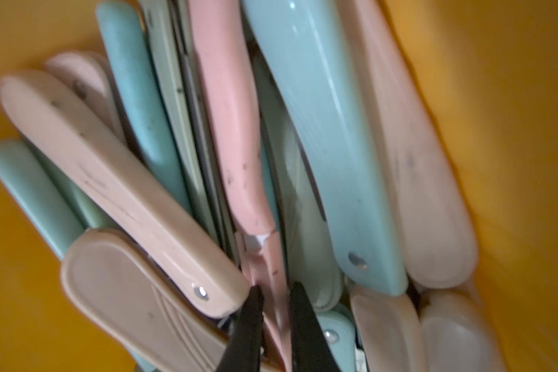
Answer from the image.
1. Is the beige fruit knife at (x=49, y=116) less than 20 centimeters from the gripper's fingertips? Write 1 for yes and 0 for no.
1
